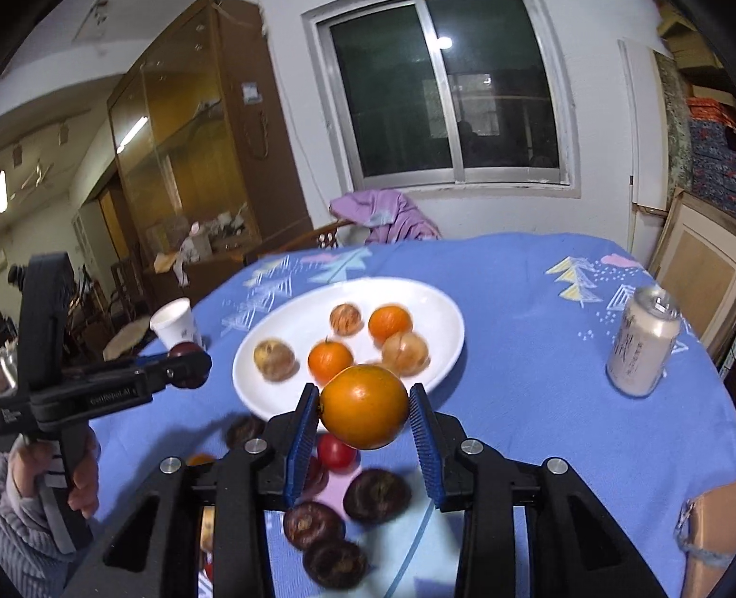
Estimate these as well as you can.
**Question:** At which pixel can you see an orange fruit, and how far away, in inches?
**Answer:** (364, 406), 4.1 inches

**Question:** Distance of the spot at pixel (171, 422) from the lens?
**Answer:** 10.9 inches.

